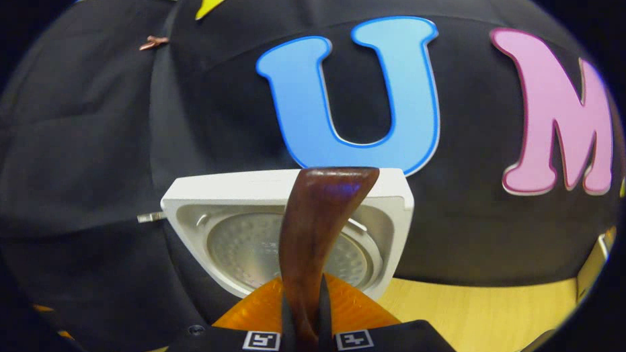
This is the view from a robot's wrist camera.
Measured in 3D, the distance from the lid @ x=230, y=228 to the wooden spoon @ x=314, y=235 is 11.5 cm.
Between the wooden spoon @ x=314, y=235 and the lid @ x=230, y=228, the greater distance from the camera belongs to the lid.
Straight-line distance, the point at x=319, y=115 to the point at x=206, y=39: 36.6 cm.
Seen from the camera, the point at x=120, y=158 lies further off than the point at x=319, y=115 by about 9.2 cm.
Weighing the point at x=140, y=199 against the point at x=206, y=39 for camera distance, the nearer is the point at x=206, y=39.
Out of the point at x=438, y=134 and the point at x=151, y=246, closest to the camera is the point at x=438, y=134.
